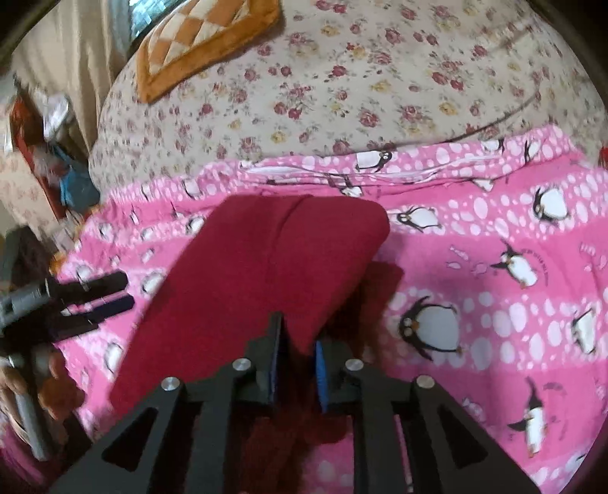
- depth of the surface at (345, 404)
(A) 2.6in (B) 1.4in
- A
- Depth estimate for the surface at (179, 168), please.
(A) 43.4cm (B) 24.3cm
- A
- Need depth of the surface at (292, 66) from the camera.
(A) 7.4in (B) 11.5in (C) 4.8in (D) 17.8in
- B
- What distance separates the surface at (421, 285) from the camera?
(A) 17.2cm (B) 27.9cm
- A
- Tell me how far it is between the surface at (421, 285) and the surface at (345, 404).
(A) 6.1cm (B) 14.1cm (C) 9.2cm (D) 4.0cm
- B
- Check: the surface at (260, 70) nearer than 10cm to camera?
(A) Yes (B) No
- B
